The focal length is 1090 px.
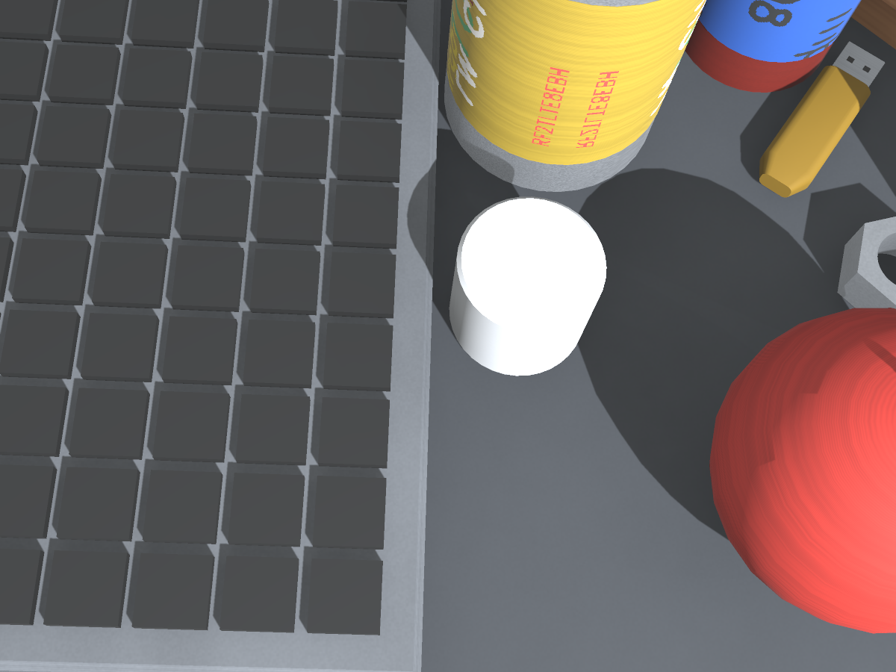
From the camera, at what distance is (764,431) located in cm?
22.6

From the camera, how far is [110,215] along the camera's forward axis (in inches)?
10.73

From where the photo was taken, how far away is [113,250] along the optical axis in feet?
0.88

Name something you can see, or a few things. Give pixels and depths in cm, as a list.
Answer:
- cylinder (525, 284): 25.5 cm

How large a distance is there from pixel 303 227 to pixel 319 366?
0.04 meters

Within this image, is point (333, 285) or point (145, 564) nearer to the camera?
point (145, 564)

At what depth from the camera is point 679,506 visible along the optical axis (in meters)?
0.27

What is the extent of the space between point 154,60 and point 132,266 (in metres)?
0.06

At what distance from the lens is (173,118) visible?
283 mm

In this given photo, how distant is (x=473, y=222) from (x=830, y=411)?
0.09 meters

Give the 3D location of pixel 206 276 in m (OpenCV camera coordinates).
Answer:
(-0.059, -0.015, 0.268)

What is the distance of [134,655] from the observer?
0.783 feet

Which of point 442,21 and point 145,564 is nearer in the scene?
point 145,564

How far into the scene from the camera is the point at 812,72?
0.32 m

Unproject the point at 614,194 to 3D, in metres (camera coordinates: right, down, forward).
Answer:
(0.046, -0.039, 0.302)

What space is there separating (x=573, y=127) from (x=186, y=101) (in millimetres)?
102

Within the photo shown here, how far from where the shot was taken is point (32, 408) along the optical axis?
0.25 meters

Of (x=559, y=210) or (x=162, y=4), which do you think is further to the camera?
(x=162, y=4)
